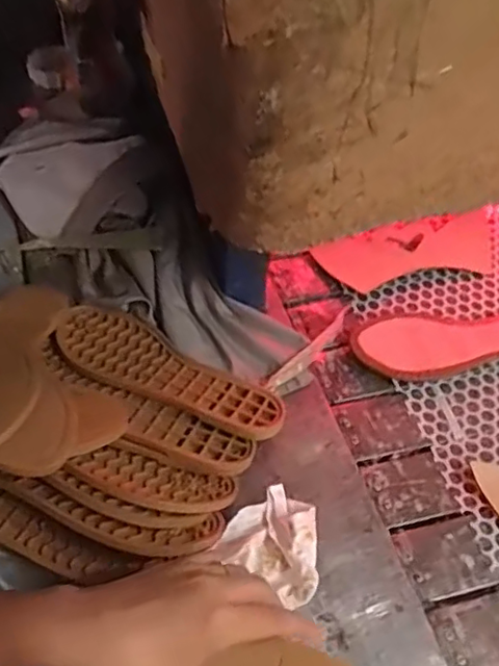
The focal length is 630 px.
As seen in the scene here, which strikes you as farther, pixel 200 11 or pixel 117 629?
pixel 200 11

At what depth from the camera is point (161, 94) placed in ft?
2.150

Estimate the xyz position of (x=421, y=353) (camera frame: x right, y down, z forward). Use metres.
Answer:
(0.168, 0.022, 0.632)

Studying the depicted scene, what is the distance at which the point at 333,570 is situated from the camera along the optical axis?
1.526ft

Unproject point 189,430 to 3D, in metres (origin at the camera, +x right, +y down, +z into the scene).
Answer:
(-0.049, 0.079, 0.503)

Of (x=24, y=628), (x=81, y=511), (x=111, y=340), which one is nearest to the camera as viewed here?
(x=24, y=628)

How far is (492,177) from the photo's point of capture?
1.793 feet

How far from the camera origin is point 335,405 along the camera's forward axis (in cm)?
59.5

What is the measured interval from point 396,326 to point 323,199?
0.202m

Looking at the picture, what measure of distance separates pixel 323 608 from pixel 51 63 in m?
0.745

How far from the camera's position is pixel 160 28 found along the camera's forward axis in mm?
607

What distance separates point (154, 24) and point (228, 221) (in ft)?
0.706

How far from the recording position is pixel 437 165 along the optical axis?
52.0 centimetres

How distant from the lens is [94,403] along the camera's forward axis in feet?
1.647

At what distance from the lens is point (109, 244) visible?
2.084 ft

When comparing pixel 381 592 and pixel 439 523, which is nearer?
pixel 381 592

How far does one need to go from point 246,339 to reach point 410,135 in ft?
0.697

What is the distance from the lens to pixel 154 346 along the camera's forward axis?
572mm

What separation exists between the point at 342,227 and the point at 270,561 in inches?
10.65

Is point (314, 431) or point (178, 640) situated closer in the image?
point (178, 640)

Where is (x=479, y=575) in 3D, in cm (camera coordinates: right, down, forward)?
(18.6, 19.6, 50.0)

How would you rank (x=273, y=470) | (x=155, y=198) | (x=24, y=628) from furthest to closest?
(x=155, y=198) > (x=273, y=470) > (x=24, y=628)

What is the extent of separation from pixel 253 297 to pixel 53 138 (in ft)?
0.995
